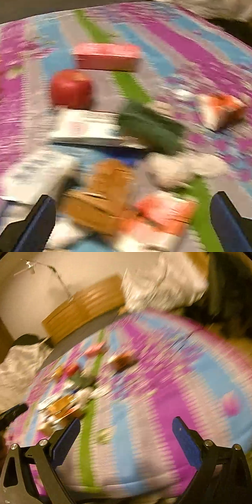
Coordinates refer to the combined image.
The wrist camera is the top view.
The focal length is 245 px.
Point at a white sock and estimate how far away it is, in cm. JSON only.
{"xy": [178, 168], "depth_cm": 27.7}
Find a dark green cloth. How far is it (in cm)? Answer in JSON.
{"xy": [151, 128], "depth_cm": 28.9}
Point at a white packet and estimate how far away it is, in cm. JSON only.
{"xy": [40, 172], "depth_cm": 23.6}
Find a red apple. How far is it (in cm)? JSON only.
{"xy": [71, 89], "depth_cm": 35.7}
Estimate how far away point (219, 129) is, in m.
0.370
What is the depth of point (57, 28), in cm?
66.4
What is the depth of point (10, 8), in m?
0.849
